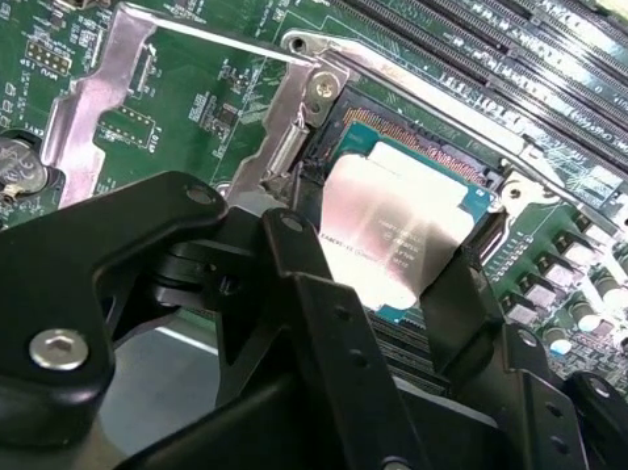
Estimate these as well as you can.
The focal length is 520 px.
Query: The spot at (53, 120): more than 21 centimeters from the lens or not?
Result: no
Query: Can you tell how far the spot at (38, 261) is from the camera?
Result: 7.5 centimeters
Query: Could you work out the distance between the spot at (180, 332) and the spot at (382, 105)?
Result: 12.1 centimeters
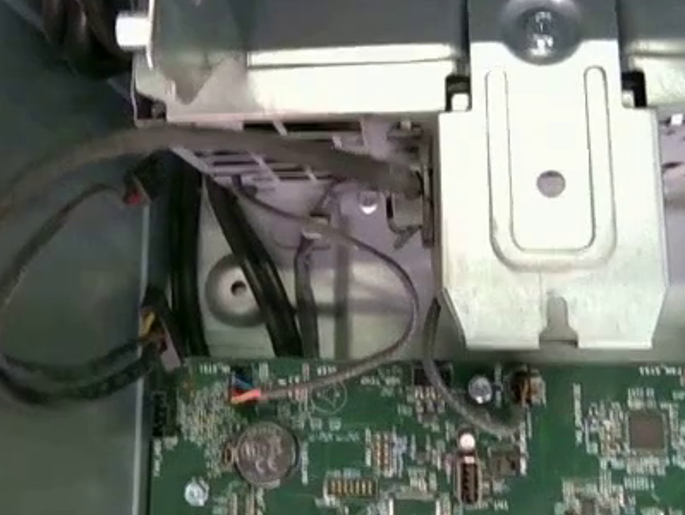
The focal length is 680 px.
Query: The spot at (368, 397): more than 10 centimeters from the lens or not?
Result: yes
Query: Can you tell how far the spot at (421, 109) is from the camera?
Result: 15.3 centimeters
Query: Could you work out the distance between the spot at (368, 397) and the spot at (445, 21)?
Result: 12.5 centimeters
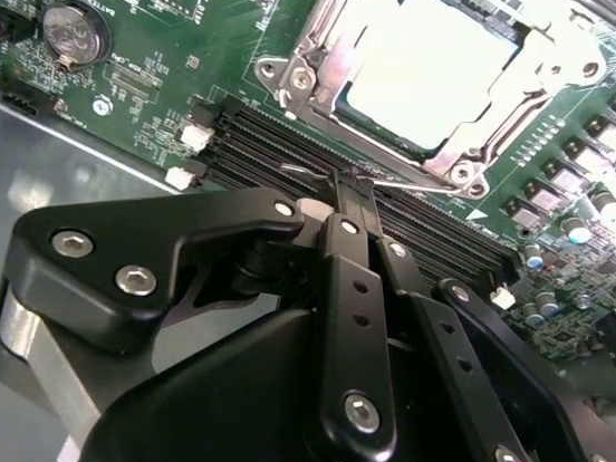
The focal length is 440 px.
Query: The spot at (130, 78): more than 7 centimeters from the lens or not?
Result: yes
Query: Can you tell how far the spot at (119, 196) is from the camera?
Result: 17.6 centimeters
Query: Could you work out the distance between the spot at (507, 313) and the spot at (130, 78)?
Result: 20.0 centimeters
